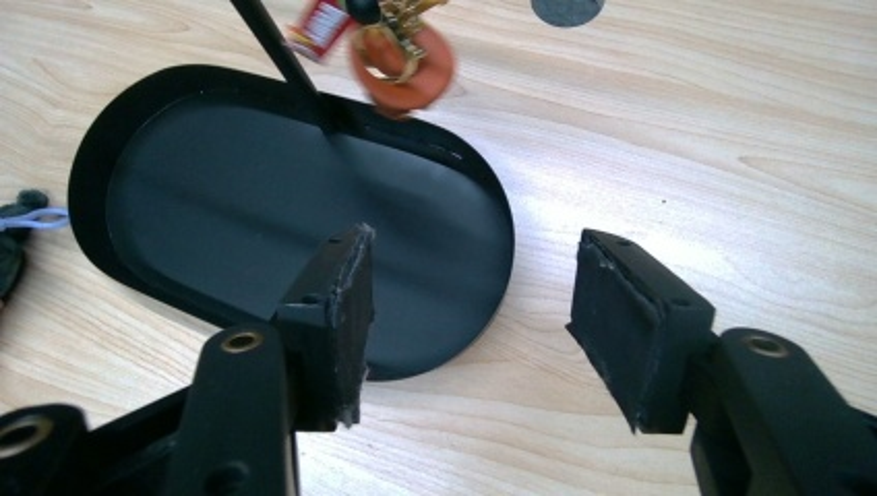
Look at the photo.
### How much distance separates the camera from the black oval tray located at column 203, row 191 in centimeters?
30.9 cm

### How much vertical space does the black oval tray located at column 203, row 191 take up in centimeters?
2.4 cm

